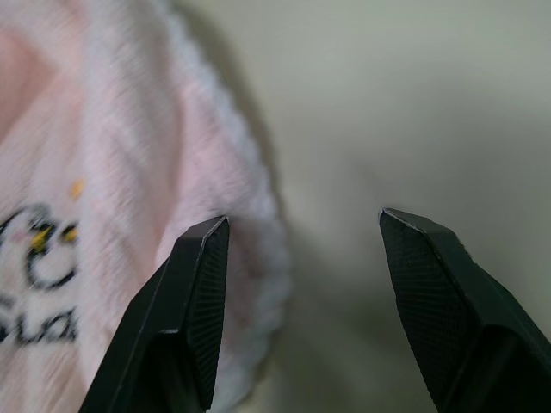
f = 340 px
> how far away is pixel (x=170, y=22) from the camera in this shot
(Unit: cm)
About 11.3 cm.
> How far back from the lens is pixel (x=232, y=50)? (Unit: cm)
Looks like 13.2 cm.
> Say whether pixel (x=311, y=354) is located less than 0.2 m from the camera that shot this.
yep
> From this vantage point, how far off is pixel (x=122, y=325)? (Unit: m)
It's roughly 0.061 m from the lens.
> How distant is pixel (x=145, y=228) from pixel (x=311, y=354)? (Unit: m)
About 0.058 m.
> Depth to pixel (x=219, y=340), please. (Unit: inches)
3.0 in, roughly.
